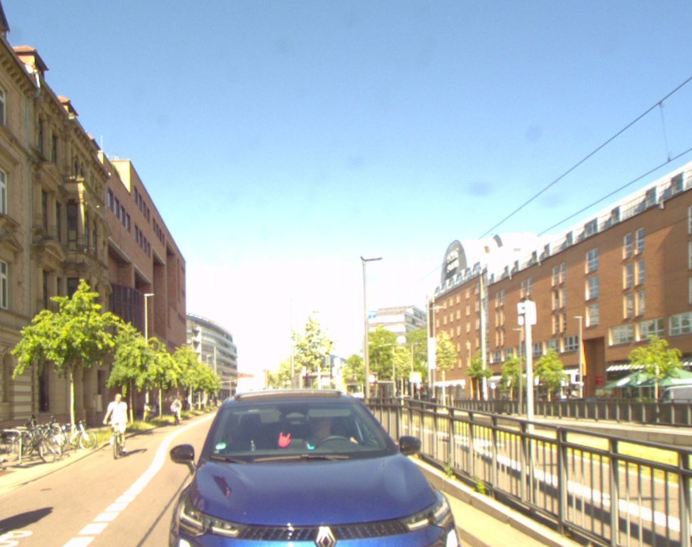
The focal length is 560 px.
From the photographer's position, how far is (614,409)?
2313cm

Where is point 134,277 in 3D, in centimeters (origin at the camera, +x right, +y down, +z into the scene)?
(-1787, 18, 4510)

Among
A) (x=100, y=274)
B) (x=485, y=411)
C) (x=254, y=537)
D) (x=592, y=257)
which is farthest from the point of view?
(x=592, y=257)

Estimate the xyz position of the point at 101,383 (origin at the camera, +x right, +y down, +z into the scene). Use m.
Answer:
(-15.97, 6.84, 33.52)

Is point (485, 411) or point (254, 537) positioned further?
point (485, 411)

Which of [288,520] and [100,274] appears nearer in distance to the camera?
[288,520]

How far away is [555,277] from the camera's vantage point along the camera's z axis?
70857 millimetres

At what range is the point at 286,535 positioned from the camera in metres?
2.72

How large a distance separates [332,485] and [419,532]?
0.83 meters

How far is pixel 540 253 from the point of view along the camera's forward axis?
7479cm

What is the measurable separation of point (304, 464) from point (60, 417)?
25.2m

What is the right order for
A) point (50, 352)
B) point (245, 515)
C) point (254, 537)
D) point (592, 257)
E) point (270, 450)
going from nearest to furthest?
point (254, 537), point (245, 515), point (270, 450), point (50, 352), point (592, 257)

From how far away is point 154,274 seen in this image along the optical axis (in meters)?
54.2

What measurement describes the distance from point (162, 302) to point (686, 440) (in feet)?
178

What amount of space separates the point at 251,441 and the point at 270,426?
66 cm

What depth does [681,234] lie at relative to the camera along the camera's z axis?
52.0m

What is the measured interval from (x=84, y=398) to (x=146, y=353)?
434cm

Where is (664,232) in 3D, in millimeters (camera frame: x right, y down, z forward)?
(25665, -2601, 53966)

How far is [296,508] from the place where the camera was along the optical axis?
306cm

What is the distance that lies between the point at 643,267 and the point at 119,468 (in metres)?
56.7

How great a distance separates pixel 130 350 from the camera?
2827 centimetres

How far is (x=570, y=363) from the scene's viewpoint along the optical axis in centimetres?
6750

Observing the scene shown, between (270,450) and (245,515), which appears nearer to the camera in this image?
(245,515)
